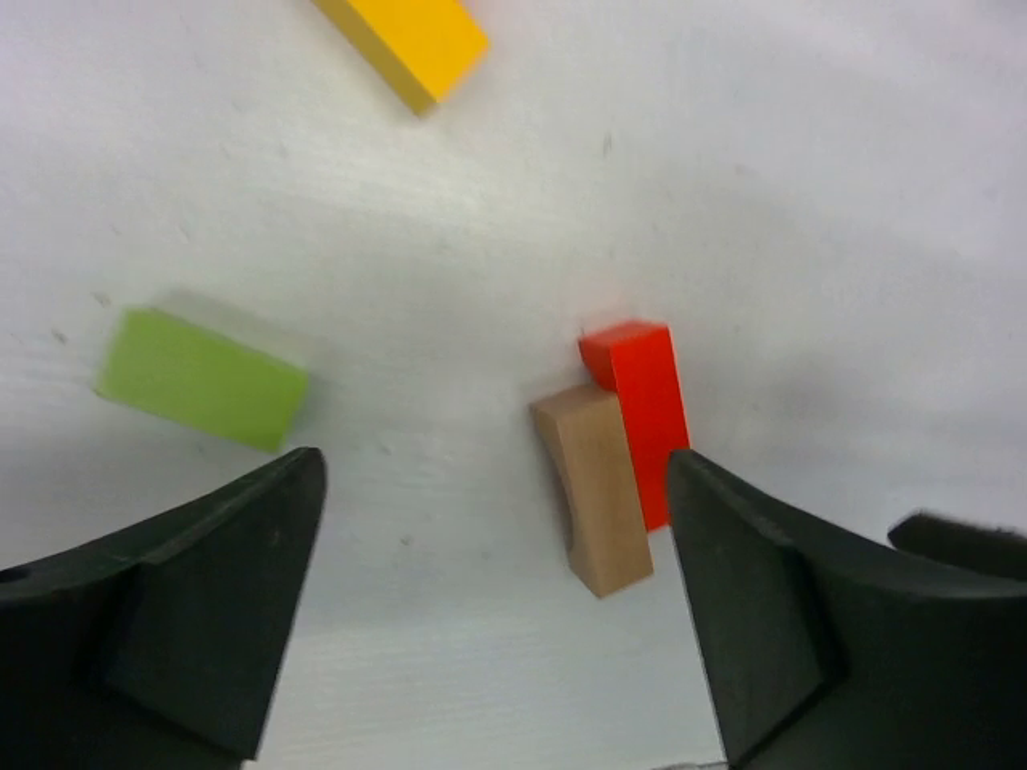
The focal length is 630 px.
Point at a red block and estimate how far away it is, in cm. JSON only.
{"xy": [629, 356], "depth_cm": 22.4}
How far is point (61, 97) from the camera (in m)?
0.164
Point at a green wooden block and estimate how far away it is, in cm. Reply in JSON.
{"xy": [172, 369], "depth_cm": 16.8}
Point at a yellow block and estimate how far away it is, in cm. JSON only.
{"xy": [422, 44], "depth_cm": 17.4}
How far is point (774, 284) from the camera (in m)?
0.270
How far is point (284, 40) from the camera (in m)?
0.181
